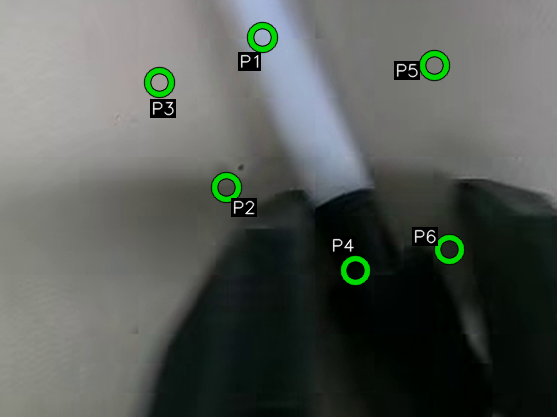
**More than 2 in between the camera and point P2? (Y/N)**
Y

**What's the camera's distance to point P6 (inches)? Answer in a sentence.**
The camera is 4.2 in from point P6.

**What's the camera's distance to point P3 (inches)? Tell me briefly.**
4.4 in.

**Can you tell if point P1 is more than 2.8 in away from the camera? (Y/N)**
Y

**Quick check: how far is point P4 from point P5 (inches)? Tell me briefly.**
Roughly 1.4 in.

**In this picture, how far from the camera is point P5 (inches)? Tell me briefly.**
Looks like 4.3 in.

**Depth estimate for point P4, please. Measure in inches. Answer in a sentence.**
Its depth is about 3.8 in.

